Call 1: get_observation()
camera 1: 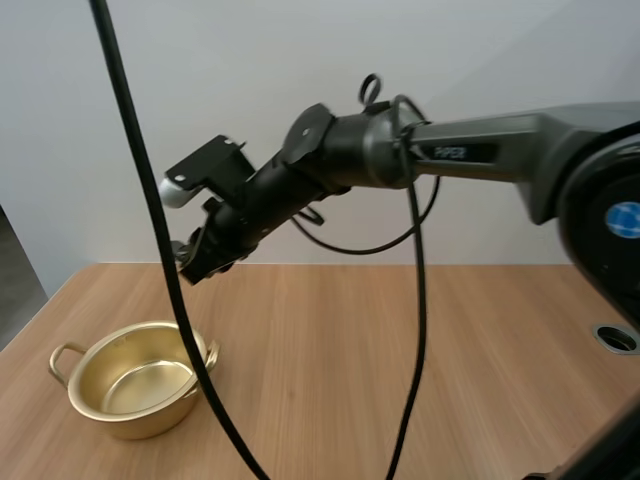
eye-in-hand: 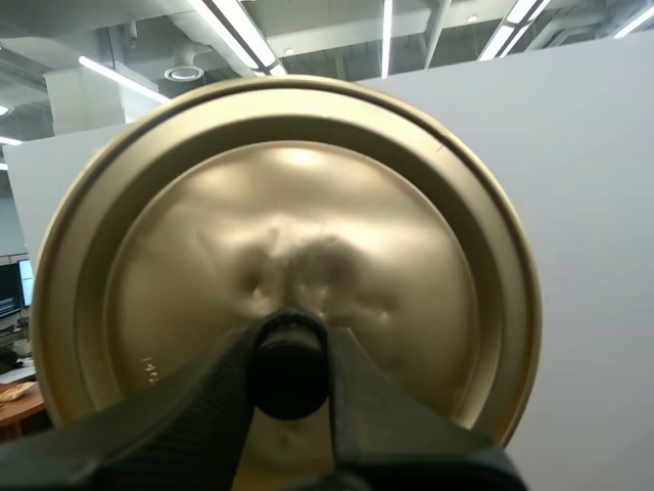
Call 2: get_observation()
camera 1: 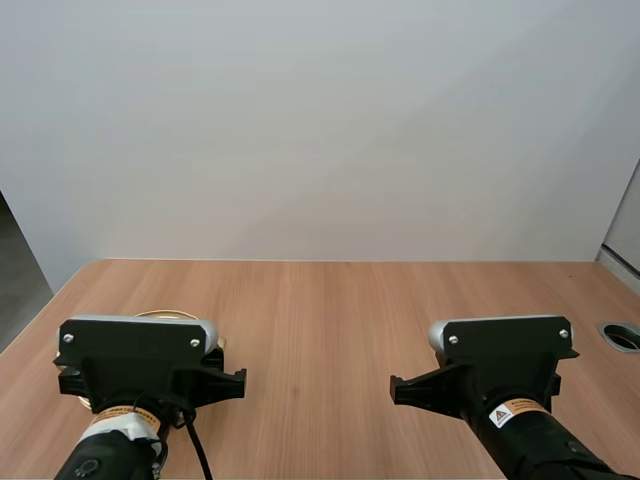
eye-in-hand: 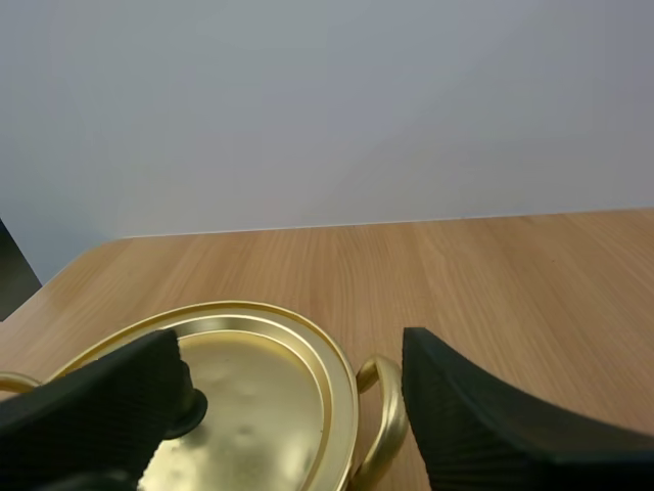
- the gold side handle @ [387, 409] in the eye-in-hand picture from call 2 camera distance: 162 mm
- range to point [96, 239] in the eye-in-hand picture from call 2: 521 mm
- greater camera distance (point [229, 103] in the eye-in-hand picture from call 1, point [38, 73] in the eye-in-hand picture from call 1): point [38, 73] in the eye-in-hand picture from call 1
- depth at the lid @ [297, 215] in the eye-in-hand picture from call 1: 154 mm
